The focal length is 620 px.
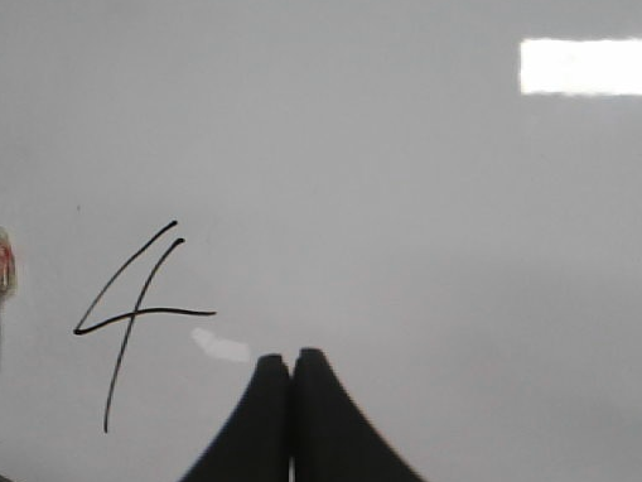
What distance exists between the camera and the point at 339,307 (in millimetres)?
316

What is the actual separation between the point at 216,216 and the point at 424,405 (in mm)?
156

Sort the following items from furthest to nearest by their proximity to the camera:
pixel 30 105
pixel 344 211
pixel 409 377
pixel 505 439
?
pixel 30 105 > pixel 344 211 > pixel 409 377 > pixel 505 439

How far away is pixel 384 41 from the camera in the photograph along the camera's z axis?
0.34 meters

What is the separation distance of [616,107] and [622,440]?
142mm

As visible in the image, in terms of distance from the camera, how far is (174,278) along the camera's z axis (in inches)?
14.14

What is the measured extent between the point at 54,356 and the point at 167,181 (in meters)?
0.13

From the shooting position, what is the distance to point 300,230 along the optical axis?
33.4 cm

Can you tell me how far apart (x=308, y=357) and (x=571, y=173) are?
214 mm

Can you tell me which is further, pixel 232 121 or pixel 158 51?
pixel 158 51

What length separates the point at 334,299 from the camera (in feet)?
1.04

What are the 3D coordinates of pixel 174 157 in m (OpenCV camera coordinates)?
(-0.091, -0.052, 0.379)

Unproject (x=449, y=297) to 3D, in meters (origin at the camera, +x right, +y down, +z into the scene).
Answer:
(0.061, 0.026, 0.295)

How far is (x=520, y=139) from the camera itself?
0.973ft

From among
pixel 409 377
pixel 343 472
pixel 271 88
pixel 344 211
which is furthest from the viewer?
pixel 271 88

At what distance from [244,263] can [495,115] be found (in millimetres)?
152

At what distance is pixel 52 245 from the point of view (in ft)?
1.33

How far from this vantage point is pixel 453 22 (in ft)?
1.06

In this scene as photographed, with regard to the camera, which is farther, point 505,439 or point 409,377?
point 409,377

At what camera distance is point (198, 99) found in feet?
1.25

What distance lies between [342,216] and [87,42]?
0.801ft

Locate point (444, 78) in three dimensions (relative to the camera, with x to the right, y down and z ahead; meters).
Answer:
(0.063, -0.083, 0.319)

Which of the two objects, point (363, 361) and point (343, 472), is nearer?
point (343, 472)
